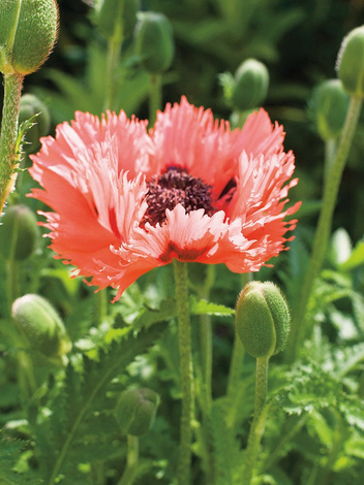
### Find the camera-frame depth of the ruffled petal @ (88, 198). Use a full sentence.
From the viewpoint of this photo, the ruffled petal @ (88, 198) is 19.2 inches away.

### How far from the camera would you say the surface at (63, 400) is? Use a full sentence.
The surface at (63, 400) appears at a camera distance of 22.3 inches.

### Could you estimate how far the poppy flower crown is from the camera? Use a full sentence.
From the viewpoint of this photo, the poppy flower crown is 20.8 inches away.

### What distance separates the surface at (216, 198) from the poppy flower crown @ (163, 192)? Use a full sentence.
The surface at (216, 198) and the poppy flower crown @ (163, 192) are 1.3 inches apart.

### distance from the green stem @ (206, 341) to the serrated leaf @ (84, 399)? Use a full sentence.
The vector from the green stem @ (206, 341) to the serrated leaf @ (84, 399) has a length of 3.2 inches.

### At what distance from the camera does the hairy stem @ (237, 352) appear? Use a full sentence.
The camera is separated from the hairy stem @ (237, 352) by 23.3 inches.

